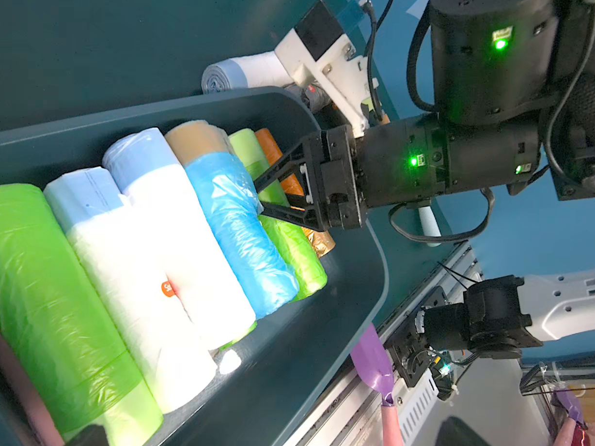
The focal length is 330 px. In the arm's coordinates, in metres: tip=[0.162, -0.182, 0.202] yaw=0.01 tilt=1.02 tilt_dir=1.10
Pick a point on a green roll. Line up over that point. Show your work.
Green roll: pixel (2, 233)
Where the gripper would land: (148, 408)
Error right in the image ≈ -0.082 m
Error up in the image ≈ 0.075 m
Image right, in the arm's axes = (cos(yaw), sin(yaw)) = (cos(0.01), sin(0.01)) = (1.000, 0.010)
Image up, in the arm's axes = (-sin(yaw), cos(yaw)) = (-0.010, 1.000)
Move = error right * image right + error up * image up = -0.082 * (1.000, 0.010) + 0.075 * (-0.010, 1.000) = (-0.083, 0.074) m
New position = tip + move = (0.162, -0.182) + (-0.083, 0.074) = (0.079, -0.108) m
Length of the move = sqrt((-0.083)^2 + 0.074^2) = 0.111 m
Lined up before the move (within 0.02 m)? 0.111 >= 0.02, so no
